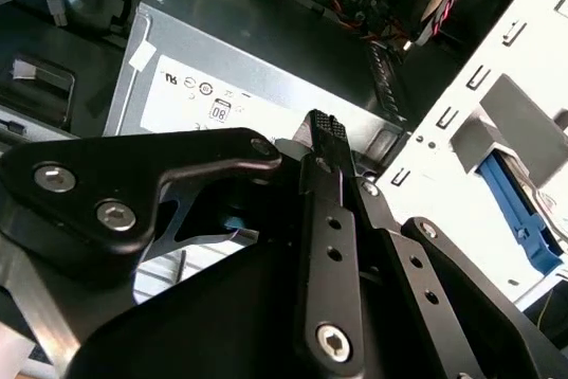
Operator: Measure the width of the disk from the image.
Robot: 0.8in
